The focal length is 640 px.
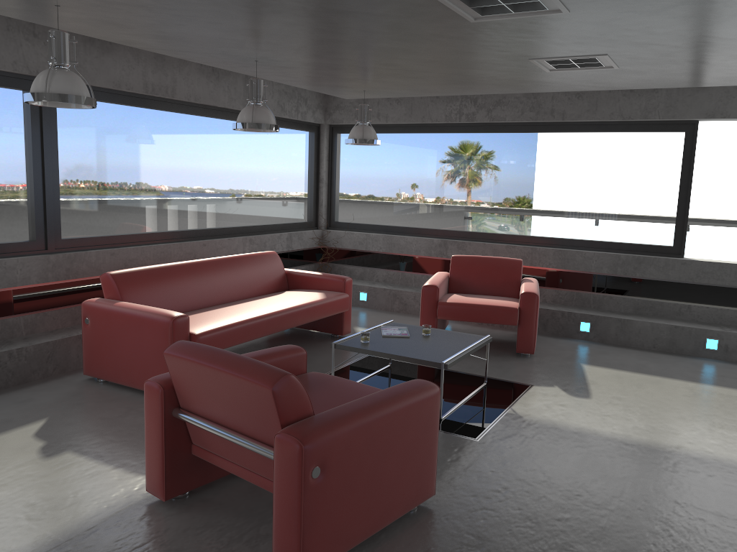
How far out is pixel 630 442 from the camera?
434 cm

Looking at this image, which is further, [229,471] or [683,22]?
[683,22]

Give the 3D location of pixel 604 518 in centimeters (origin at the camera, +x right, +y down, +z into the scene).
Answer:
(123, 127, 333)

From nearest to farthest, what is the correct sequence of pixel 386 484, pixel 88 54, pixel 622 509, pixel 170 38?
1. pixel 386 484
2. pixel 622 509
3. pixel 170 38
4. pixel 88 54

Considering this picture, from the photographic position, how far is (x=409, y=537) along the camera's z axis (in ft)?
10.1

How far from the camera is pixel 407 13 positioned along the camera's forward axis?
359cm

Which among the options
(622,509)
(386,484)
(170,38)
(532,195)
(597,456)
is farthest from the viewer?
(532,195)

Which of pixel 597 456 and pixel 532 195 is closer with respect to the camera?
pixel 597 456

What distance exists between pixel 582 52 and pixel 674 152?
3.20 metres

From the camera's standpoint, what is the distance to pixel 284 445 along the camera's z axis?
8.58 ft

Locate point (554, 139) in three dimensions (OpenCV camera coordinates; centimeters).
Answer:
(224, -164, 767)

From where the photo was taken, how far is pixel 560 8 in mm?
3371

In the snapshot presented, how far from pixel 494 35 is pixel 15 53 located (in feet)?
12.3

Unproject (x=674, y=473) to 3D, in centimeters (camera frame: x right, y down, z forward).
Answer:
(186, 120, 389)

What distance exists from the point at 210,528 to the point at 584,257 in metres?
5.66

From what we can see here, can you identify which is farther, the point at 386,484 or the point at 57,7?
the point at 57,7

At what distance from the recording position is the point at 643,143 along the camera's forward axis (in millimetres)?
7201

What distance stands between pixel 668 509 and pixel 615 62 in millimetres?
3185

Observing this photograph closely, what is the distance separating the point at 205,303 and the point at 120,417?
5.51 feet

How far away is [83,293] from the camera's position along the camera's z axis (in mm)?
5846

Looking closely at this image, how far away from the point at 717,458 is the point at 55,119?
227 inches

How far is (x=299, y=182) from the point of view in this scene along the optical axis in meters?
8.87

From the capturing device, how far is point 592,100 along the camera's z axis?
723 centimetres
